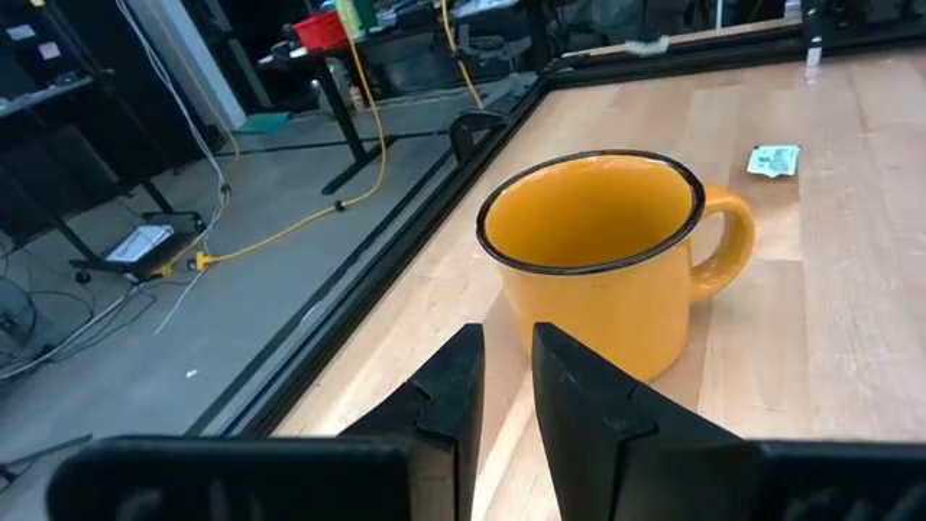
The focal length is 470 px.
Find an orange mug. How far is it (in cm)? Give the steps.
Position in the image: (586, 223)
Opposite edges: (478, 221), (725, 287)
Size in the image = √((725 - 478)² + (287 - 221)²) = 256 px
Actual size ≈ 14.8 cm
Distance = focal length · actual size / size in the image = 470 · 14.8 / 256 = 27.2 cm
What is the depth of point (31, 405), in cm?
202.8
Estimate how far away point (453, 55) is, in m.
2.006
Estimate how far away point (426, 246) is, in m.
0.436
